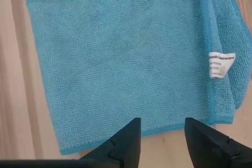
Prompt: How much distance separates the camera from the white label located at [222, 65] (inches)? A rough figure will do.
Response: 6 in

